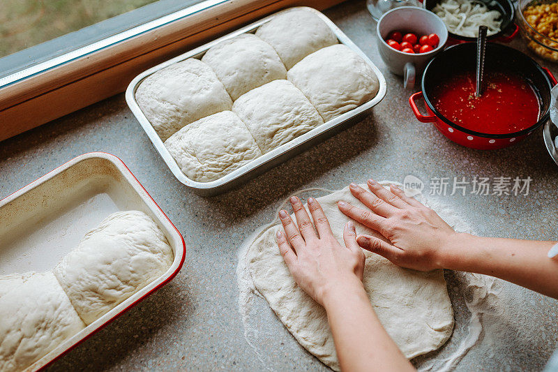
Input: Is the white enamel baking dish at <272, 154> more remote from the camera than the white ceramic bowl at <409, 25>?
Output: No.
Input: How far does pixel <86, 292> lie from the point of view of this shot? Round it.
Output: 60cm.
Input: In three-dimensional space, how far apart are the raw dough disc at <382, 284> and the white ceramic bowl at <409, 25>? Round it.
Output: 44cm.
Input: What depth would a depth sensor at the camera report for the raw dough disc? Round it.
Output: 65cm.
